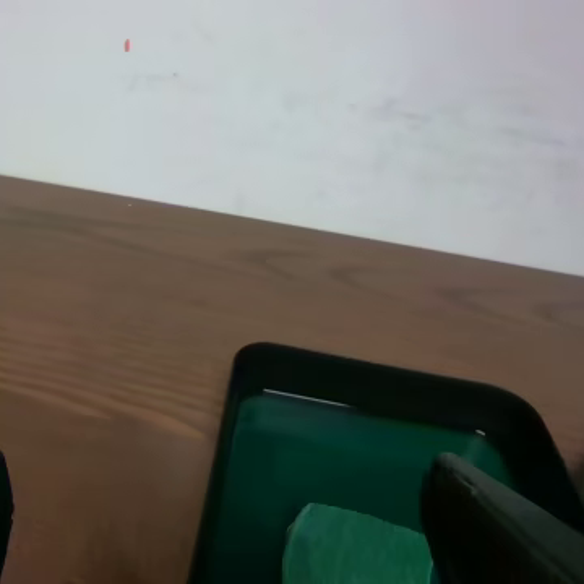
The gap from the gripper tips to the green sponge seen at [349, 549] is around 171 millimetres.
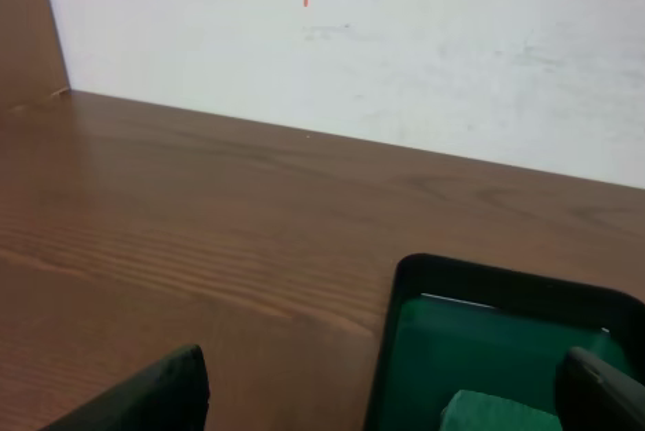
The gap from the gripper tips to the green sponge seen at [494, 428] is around 171 millimetres.
